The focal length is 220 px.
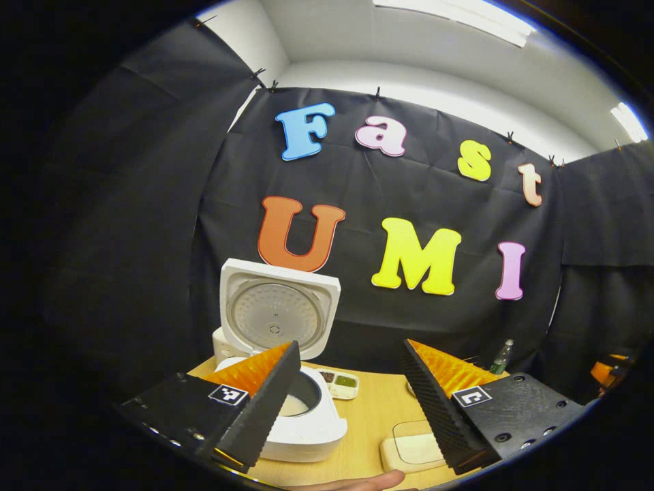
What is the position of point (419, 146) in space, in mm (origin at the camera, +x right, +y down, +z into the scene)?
(419, -537, 858)

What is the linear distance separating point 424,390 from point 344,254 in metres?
0.762

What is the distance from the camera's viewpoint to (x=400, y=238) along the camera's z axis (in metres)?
0.838

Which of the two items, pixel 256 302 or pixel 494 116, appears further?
pixel 494 116

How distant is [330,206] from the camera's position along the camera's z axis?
0.858m

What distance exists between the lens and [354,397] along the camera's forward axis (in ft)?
1.621

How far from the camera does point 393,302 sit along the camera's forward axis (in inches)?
31.97

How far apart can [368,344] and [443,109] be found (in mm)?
1405

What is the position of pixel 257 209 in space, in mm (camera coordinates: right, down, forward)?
(-290, -166, 861)

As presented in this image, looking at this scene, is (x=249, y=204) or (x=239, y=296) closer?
(x=239, y=296)

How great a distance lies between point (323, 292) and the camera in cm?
41.3

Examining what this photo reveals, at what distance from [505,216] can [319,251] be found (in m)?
0.923

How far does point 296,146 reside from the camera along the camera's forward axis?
88.2 centimetres

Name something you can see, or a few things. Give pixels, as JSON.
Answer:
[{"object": "rice cooker", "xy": [306, 429]}, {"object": "shallow rice container", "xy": [415, 451]}]

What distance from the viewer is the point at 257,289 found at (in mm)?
394

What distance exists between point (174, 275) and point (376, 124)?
1150mm

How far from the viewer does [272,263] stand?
83.8 cm

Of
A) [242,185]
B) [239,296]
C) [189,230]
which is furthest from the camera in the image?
[242,185]
